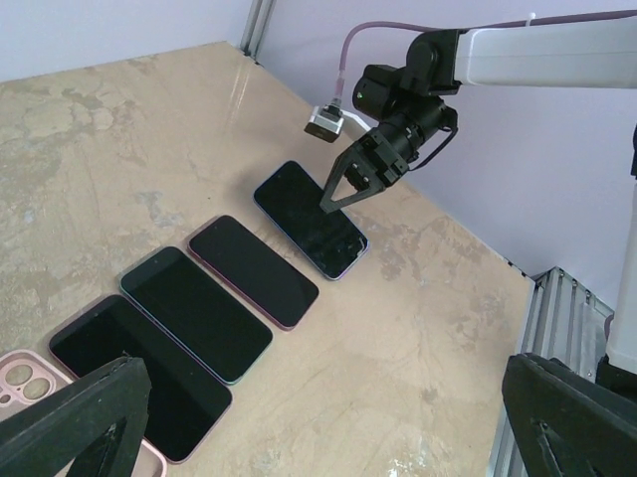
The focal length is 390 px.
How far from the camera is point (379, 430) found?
0.383 metres

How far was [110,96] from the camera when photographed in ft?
1.692

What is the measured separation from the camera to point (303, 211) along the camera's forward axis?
18.42 inches

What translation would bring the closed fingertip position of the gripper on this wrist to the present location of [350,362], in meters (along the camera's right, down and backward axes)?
(0.032, 0.098, -0.322)

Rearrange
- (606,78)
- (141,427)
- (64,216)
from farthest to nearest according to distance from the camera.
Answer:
1. (64,216)
2. (606,78)
3. (141,427)

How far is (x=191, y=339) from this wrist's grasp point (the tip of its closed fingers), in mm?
290

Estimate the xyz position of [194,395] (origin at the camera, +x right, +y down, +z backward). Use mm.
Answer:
(-106, 131, -327)

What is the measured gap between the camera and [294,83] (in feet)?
2.561

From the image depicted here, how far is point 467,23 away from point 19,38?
23.43 inches

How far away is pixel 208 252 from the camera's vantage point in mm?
417

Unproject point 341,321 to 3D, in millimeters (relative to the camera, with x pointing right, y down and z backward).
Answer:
(25, 94, -446)

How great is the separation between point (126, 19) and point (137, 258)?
369mm

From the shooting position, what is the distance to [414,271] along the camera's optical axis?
548 millimetres

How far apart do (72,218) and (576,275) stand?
788mm

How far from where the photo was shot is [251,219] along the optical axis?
484 mm

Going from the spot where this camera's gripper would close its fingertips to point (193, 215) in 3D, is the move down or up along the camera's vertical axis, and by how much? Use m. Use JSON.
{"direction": "up", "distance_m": 0.062}

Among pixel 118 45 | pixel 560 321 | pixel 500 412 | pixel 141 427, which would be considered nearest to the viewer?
pixel 141 427

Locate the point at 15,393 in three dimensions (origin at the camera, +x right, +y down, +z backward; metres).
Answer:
(-0.223, 0.112, -0.282)

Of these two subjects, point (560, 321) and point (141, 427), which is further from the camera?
point (560, 321)

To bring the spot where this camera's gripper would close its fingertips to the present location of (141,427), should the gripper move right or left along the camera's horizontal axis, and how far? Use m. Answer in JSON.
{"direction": "left", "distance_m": 0.045}

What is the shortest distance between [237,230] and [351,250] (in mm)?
140

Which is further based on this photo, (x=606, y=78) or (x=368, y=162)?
(x=368, y=162)

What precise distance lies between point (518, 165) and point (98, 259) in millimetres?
628

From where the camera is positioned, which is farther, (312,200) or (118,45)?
(118,45)

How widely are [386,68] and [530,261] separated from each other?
462 mm

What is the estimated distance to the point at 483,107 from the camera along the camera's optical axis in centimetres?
62.8

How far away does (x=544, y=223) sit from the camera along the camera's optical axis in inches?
26.58
